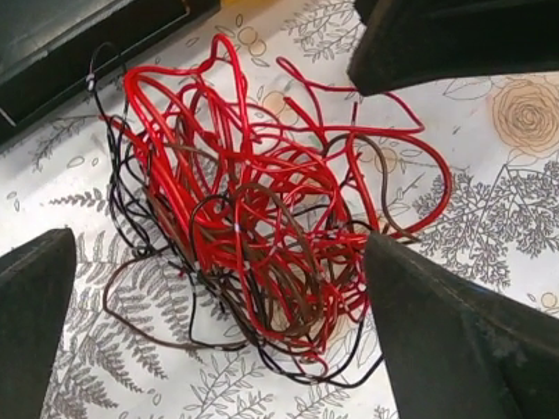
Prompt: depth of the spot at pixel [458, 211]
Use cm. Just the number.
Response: 27.2

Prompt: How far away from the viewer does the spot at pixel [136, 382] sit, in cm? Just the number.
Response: 24.7

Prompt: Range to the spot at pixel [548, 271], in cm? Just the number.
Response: 27.5

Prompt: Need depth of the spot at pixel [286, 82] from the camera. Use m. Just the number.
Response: 0.267

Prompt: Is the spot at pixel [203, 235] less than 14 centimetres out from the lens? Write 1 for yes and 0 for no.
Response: 0

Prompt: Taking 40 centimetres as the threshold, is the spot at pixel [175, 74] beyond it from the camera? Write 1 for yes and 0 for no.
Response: 0

